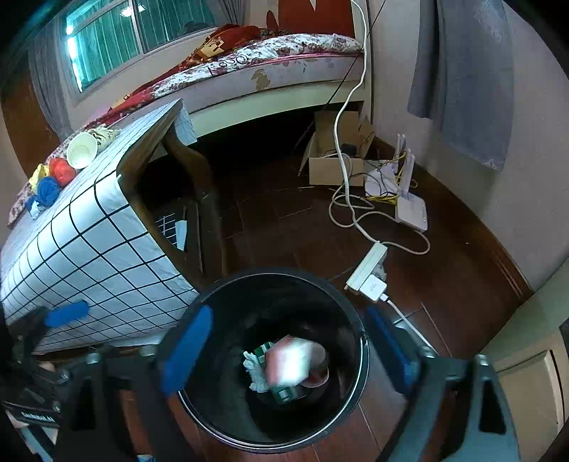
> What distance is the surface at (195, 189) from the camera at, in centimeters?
about 67.6 centimeters
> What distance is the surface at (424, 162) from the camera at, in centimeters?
about 65.3 centimeters
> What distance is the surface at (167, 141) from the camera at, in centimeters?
about 51.9 centimeters
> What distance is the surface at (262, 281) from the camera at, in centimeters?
about 30.1 centimeters
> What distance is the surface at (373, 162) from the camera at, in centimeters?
about 76.2 centimeters
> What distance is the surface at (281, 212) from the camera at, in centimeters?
about 72.9 centimeters
